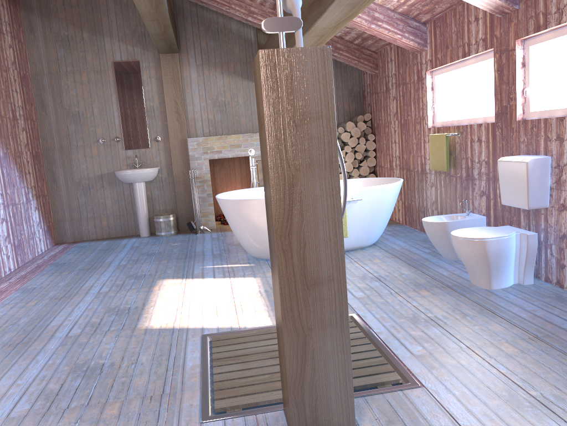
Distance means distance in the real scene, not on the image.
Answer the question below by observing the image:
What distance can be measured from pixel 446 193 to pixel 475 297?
180 centimetres

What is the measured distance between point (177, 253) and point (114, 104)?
256 cm

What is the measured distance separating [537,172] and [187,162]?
15.6ft

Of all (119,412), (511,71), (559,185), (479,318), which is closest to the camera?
(119,412)

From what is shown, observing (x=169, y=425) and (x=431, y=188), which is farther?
(x=431, y=188)

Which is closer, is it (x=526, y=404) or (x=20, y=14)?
(x=526, y=404)

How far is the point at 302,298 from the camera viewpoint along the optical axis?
5.99 ft

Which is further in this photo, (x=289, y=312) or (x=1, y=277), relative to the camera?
(x=1, y=277)

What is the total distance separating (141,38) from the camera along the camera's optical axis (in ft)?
22.1

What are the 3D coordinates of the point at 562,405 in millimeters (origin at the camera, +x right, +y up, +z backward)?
(1142, -788, -2011)

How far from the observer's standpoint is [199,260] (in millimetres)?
5109

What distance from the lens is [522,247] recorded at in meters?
3.48

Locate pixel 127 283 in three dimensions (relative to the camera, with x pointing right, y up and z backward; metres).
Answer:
(-1.42, -0.64, -4.47)

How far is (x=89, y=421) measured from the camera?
2193 mm

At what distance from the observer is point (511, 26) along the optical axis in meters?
3.64

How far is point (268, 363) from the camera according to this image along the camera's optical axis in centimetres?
259

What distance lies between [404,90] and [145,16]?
2958mm

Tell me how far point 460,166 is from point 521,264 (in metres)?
1.35

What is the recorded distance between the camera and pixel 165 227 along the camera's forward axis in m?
6.71

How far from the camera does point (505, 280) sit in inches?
137

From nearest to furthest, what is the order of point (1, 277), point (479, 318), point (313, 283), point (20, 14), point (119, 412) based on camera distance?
point (313, 283), point (119, 412), point (479, 318), point (1, 277), point (20, 14)

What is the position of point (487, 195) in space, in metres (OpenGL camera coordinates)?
(1.75, 0.15, -4.20)

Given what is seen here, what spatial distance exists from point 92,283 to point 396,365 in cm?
316
